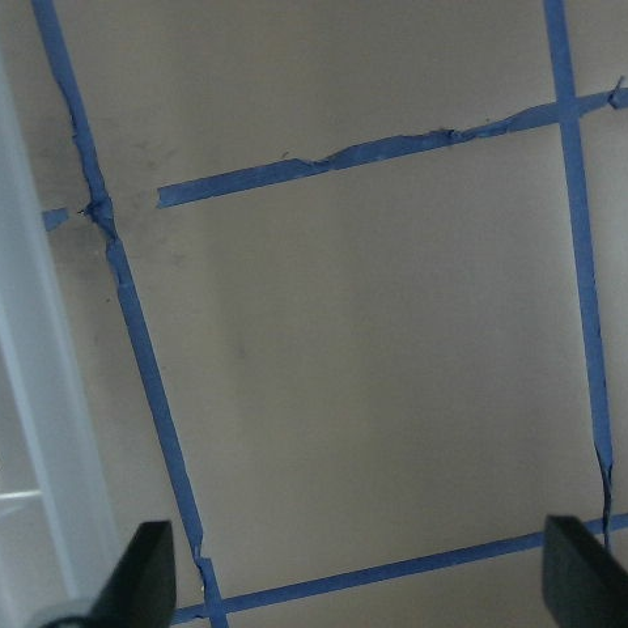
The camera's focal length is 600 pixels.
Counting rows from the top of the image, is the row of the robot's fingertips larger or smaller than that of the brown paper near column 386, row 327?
Larger.
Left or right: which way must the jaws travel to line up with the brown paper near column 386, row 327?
Right.
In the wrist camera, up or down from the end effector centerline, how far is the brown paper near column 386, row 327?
Up: 35 millimetres.
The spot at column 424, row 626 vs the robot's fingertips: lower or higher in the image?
Lower.
